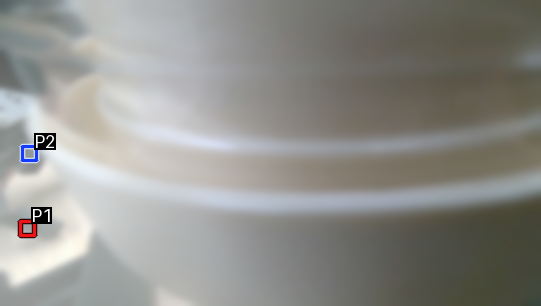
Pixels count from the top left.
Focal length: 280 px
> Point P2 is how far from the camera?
The distance from the camera to point P2 is 291 mm.
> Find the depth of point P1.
Point P1 sits 246 mm from the camera.
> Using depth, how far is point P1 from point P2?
The straight-line distance between point P1 and point P2 is 90 mm.
